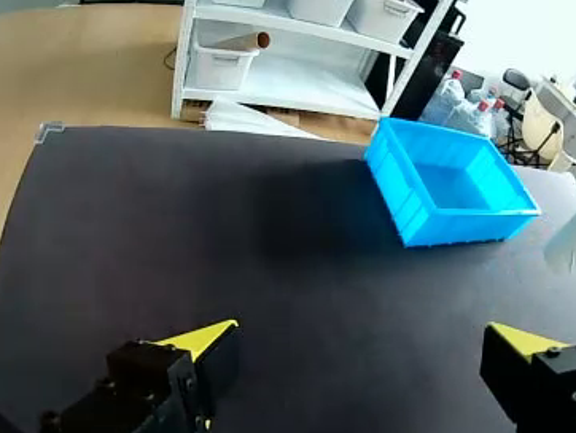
Depth of pixel (393, 320) from the viewer in inches? Leave out the unit.
12.4
Depth of pixel (284, 395) from the viewer in inches? Leave out the unit.
9.7
Depth of pixel (73, 201) from the viewer in inches? Leave out the unit.
12.1
Depth of pixel (244, 102) from the viewer in inches? Leave out the unit.
60.4
